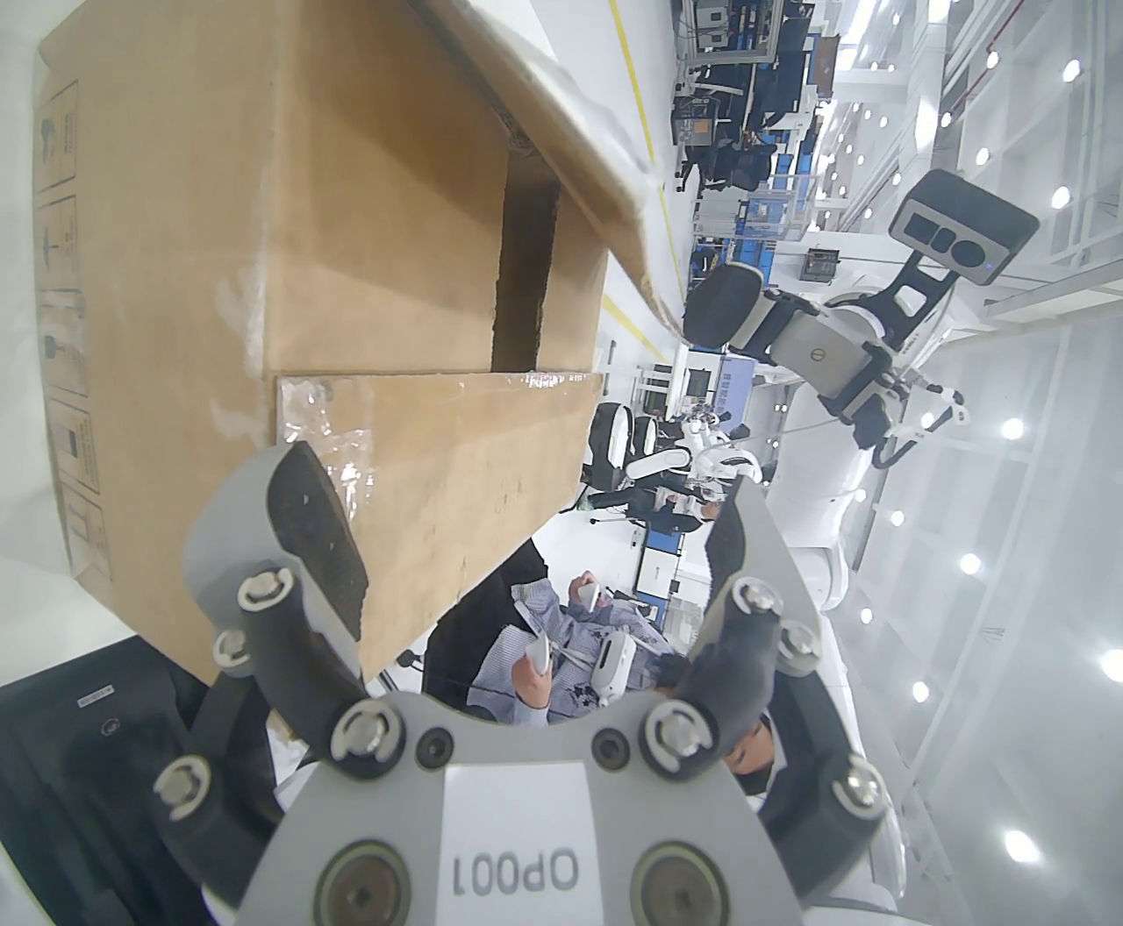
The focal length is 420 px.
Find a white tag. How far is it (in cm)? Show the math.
Position in the image: (516, 828)
Opposite edges: (441, 844), (596, 844)
Size in pixels = 596 - 441 = 155 px
Actual size ≈ 2.0 cm
Depth = focal length × actual size / size in pixels = 420 × 2.0 / 155 = 5.4 cm
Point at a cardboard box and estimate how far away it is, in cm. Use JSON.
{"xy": [321, 181], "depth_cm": 10.7}
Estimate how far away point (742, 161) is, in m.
5.18
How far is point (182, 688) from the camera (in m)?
0.56
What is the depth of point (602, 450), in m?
3.47
